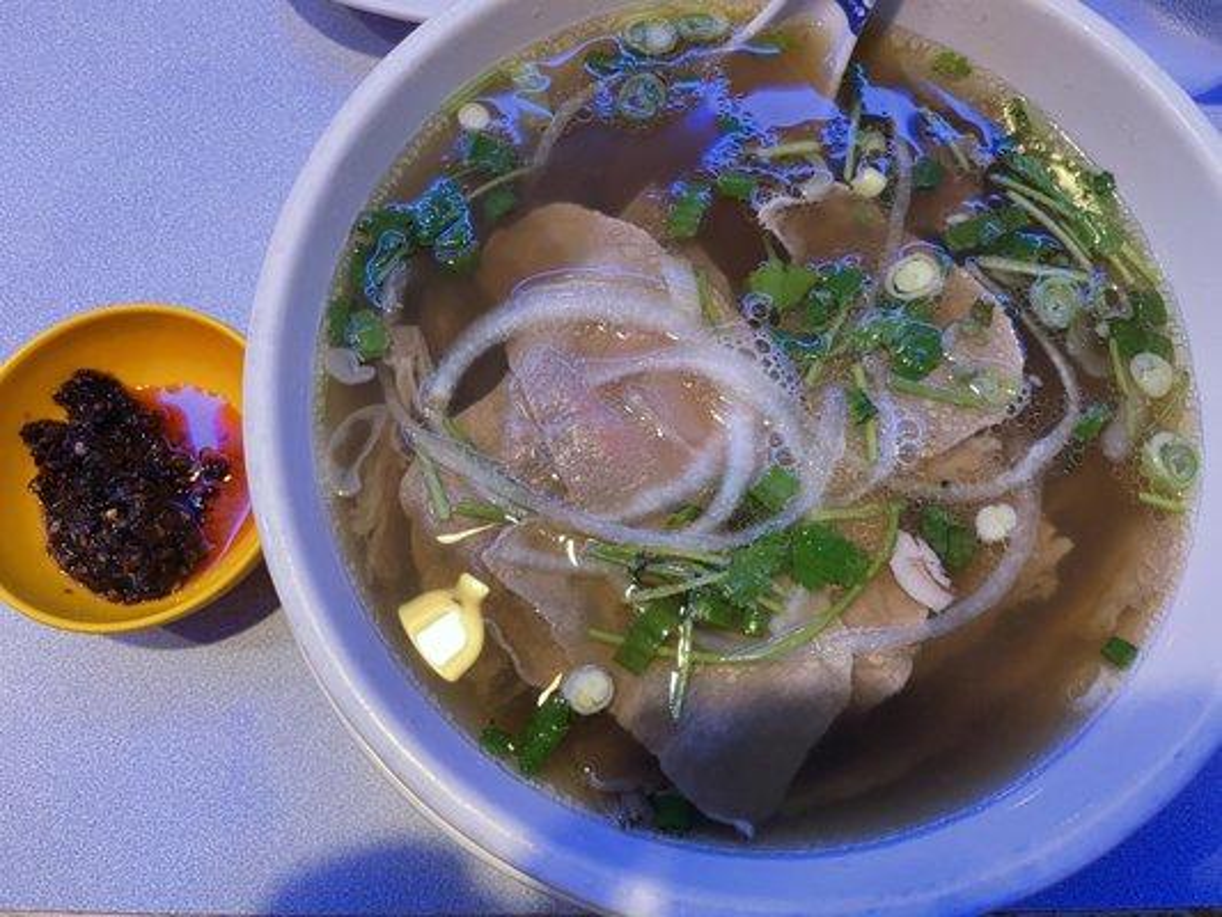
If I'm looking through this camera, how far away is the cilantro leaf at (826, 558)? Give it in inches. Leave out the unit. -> 14.7
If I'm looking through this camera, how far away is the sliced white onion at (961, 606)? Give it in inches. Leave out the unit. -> 15.2
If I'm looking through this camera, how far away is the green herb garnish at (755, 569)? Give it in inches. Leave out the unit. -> 14.6
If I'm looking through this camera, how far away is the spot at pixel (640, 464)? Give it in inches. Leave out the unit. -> 15.2
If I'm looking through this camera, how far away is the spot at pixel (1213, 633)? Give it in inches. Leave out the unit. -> 14.4
